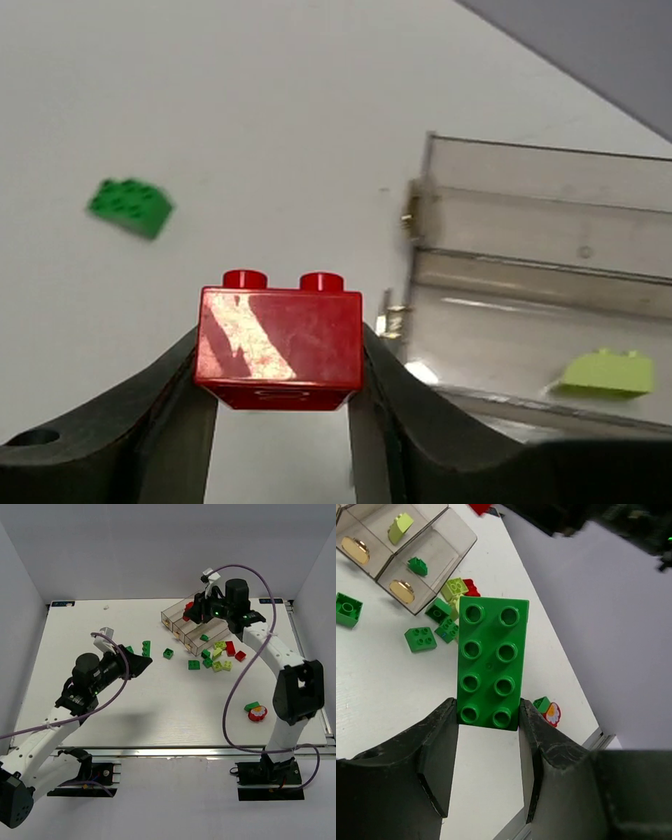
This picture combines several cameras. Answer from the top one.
Question: Estimate the real-world distance between the surface at <71, 362> and the red lego @ <280, 337>.
[A] 49.2 centimetres [B] 34.7 centimetres
Answer: [B] 34.7 centimetres

Question: Which of these two is further from the camera: the lime lego @ <607, 372>, the surface at <39, 256>?
[A] the surface at <39, 256> [B] the lime lego @ <607, 372>
Answer: [A] the surface at <39, 256>

Question: Say the depth of the red lego @ <280, 337>.
[A] 10.8 centimetres [B] 6.8 centimetres
Answer: [A] 10.8 centimetres

Question: How far away from the viewer does the surface at <4, 417> sit?
[A] 38.7 centimetres [B] 22.4 centimetres
Answer: [A] 38.7 centimetres

Question: Distance of the lime lego @ <607, 372> relative to the surface at <4, 417>?
[A] 39.7 centimetres [B] 21.8 centimetres
Answer: [A] 39.7 centimetres

